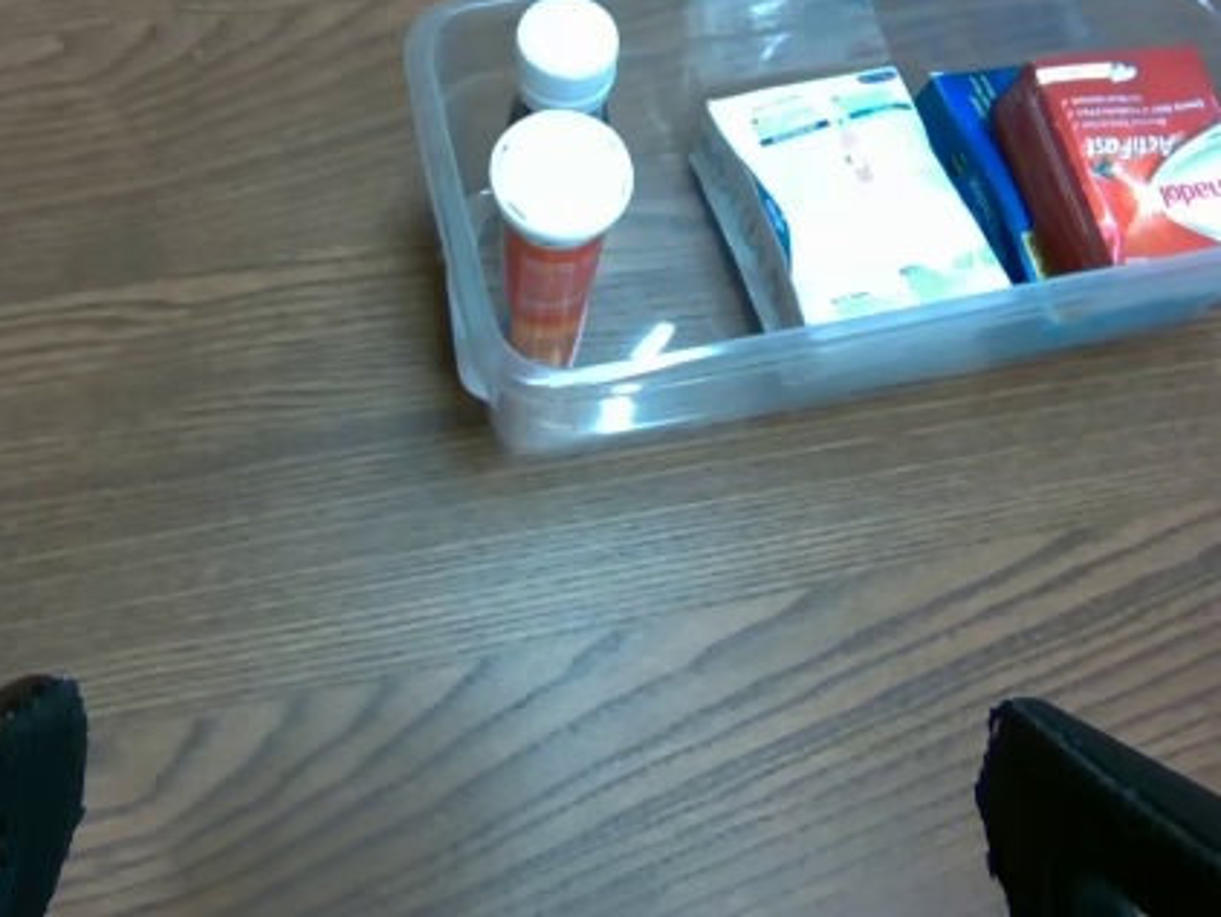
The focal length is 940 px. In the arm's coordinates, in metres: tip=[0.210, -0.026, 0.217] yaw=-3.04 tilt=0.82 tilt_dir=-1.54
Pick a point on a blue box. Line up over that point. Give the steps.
Blue box: at (962, 94)
Where the gripper would land: (469, 743)
Error right in the picture: about 0.187 m
Error up in the picture: about 0.244 m
Picture right, in the arm's axes = (cos(yaw), sin(yaw)) = (cos(-3.04), sin(-3.04)) = (-0.995, -0.101)
Picture up, in the arm's axes = (-sin(yaw), cos(yaw)) = (0.101, -0.995)
Move = error right * picture right + error up * picture up = 0.187 * (-0.995, -0.101) + 0.244 * (0.101, -0.995) = (-0.161, -0.262) m
New position = tip + move = (0.210, -0.026) + (-0.161, -0.262) = (0.049, -0.288) m
Distance to move = sqrt((-0.161)^2 + (-0.262)^2) = 0.308 m
Lined up before moving (within 0.02 m)? 0.308 >= 0.02, so no
